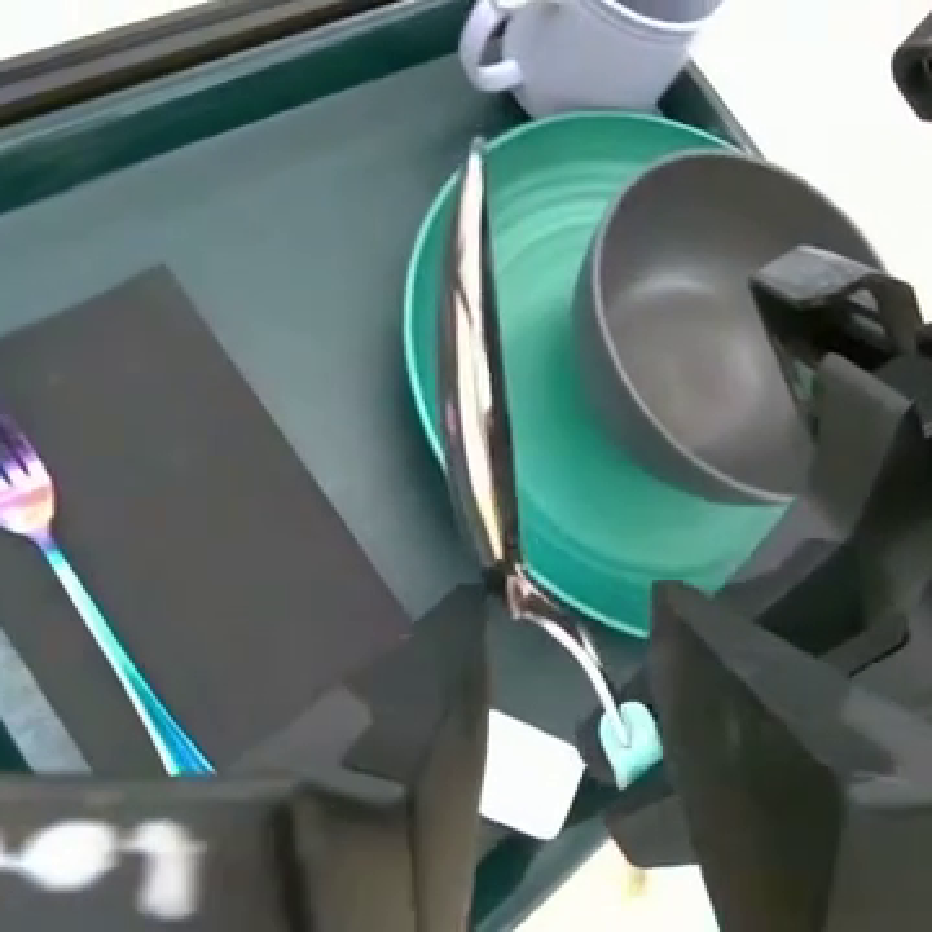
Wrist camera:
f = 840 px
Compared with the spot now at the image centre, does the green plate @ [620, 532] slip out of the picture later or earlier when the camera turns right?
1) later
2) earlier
1)

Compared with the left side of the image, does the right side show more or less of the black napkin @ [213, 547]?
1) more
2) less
2)

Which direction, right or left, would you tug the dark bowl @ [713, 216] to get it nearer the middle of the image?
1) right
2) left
2)

